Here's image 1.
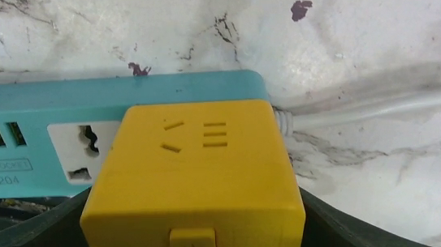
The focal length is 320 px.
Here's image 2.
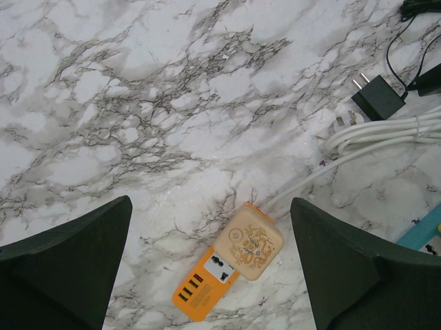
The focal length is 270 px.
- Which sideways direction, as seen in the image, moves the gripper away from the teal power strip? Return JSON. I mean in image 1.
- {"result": "right"}
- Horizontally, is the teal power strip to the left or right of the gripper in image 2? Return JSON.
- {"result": "right"}
